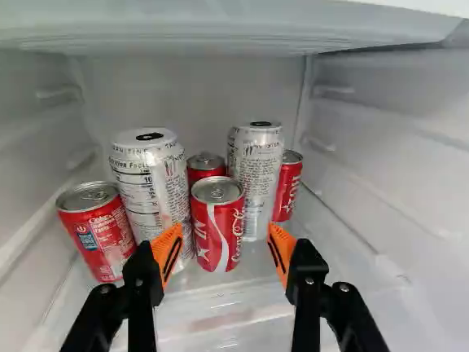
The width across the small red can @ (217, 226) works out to 5 centimeters.
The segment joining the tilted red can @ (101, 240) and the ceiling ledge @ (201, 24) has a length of 19 centimeters.
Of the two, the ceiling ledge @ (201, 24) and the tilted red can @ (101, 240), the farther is the tilted red can.
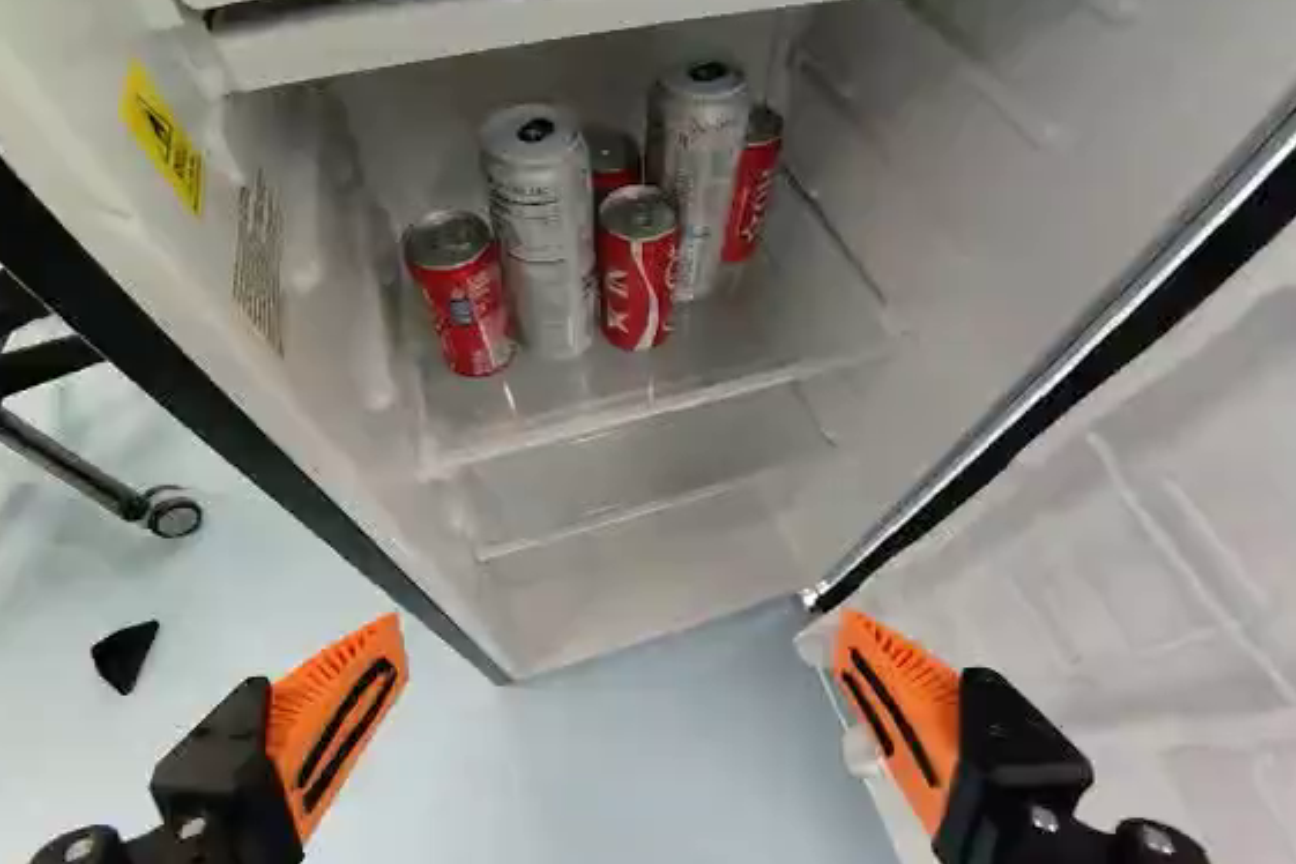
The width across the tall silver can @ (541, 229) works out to 6 centimeters.
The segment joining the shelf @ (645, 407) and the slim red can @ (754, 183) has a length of 19 centimeters.
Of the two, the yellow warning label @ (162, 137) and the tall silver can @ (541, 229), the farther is the tall silver can.
